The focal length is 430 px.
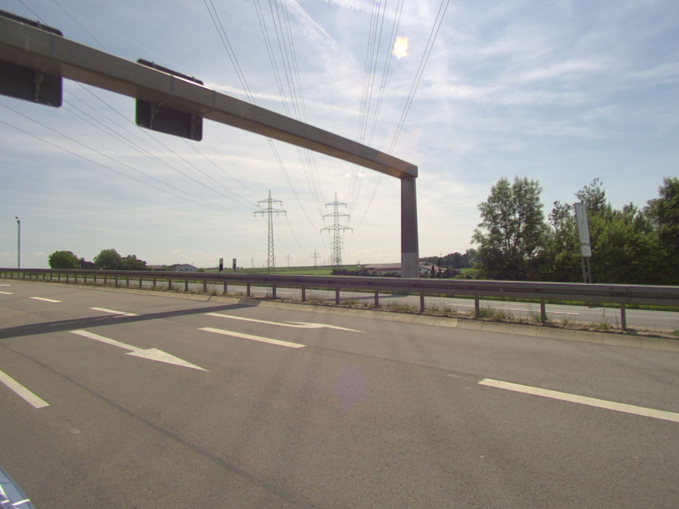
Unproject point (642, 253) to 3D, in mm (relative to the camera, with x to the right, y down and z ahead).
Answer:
(21384, -72, 30887)

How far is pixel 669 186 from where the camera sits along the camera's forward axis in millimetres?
33856

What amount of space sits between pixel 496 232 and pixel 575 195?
1070 centimetres

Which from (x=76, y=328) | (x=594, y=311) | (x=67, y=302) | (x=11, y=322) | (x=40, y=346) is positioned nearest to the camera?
(x=40, y=346)

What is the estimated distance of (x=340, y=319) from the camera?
9.76 m

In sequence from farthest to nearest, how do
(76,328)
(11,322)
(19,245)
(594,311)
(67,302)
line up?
(19,245) > (67,302) > (594,311) > (11,322) > (76,328)

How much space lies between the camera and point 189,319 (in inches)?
402

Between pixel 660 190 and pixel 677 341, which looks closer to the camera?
pixel 677 341

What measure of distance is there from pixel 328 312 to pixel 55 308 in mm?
8849

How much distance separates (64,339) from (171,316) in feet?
10.6

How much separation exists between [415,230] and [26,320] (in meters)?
17.0

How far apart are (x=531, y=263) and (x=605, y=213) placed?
30.1 ft

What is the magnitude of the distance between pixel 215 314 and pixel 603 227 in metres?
31.1

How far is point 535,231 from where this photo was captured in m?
37.8

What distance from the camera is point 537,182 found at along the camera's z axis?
37.2m

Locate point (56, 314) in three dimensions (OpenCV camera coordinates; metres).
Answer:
(-7.90, 1.61, 11.69)

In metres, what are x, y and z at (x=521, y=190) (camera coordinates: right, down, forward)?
(15.79, -5.38, 37.55)

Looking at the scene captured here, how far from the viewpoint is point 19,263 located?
101 ft

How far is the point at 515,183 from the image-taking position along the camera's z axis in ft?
124

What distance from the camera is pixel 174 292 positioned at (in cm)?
1748

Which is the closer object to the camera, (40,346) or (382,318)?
(40,346)

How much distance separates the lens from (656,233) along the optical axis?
32298mm

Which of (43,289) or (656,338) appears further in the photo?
(43,289)
